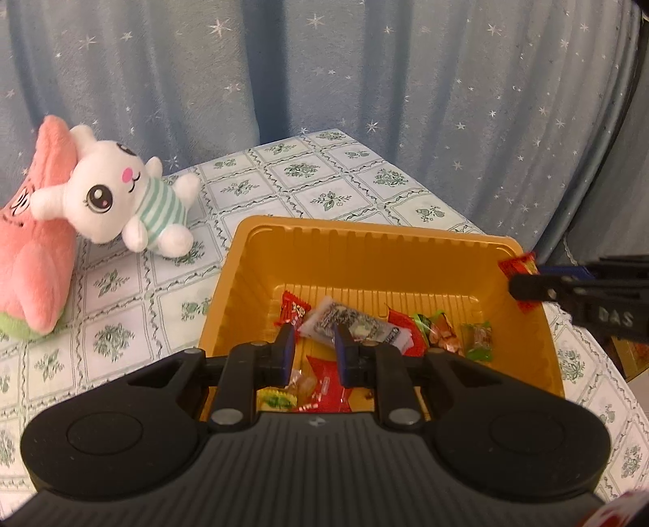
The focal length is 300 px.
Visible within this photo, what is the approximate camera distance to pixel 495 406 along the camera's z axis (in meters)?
0.06

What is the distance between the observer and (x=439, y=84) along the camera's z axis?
554 millimetres

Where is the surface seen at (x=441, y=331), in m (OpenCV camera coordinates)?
(0.107, 0.065, 0.240)

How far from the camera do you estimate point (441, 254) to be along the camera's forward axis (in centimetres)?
26.1

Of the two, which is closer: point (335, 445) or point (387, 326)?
point (335, 445)

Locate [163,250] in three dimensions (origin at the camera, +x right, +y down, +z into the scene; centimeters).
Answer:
(-16.5, -0.7, 29.6)

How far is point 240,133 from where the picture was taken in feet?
1.56

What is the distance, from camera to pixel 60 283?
216 mm

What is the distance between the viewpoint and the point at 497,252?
0.25 metres

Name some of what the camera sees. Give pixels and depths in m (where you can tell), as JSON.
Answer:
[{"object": "red wrapped candy", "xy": [523, 265], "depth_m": 0.184}, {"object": "green candy", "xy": [478, 340], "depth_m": 0.238}, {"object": "blue starred curtain", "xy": [365, 81], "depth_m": 0.533}, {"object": "pink plush", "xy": [33, 243]}, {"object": "orange plastic tray", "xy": [365, 243], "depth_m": 0.262}, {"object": "white plush rabbit", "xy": [117, 194], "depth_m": 0.246}]

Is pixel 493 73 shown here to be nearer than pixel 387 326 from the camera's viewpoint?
No

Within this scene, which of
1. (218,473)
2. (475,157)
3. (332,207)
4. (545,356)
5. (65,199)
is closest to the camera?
(218,473)

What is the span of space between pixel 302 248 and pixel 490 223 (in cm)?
104.2

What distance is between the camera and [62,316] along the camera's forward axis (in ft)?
0.85

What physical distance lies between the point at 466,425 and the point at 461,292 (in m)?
0.26

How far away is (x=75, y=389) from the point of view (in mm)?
206

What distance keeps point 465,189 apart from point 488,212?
35.4 cm

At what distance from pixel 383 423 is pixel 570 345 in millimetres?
332
